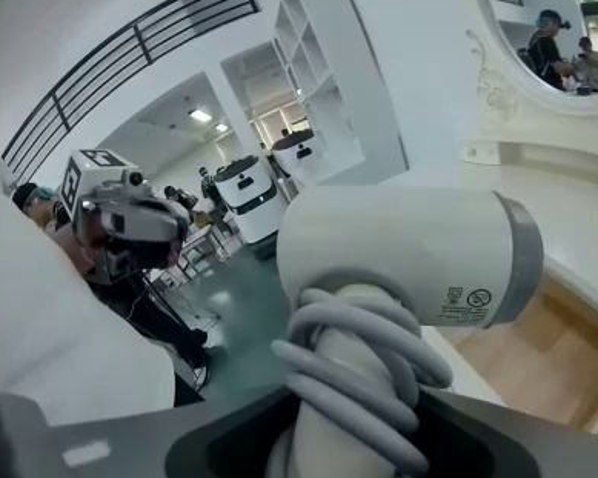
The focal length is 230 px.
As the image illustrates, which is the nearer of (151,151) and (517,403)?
(517,403)

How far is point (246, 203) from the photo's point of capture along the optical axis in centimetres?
255.1

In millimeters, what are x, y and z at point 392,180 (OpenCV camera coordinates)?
(326, -218, 787)

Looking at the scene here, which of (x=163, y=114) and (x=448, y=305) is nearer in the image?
(x=448, y=305)

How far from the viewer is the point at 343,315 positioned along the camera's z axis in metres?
0.07

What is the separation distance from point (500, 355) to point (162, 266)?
1.702 feet

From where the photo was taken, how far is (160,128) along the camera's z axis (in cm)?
427.4

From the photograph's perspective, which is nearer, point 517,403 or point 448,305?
point 448,305

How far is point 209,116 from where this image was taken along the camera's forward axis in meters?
4.39

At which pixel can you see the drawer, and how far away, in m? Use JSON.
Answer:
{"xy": [554, 354], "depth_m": 0.197}

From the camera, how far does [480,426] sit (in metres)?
0.04

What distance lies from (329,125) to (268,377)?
1.94m

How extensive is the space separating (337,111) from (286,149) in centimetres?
84.4

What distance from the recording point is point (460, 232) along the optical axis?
0.09 m

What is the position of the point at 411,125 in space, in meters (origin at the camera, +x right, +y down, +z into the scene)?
(0.564, -0.630, 1.110)

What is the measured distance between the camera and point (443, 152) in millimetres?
925

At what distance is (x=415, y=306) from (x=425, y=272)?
16 millimetres

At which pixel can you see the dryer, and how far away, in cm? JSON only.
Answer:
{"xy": [400, 252], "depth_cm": 9.2}

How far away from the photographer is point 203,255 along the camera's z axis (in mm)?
3970
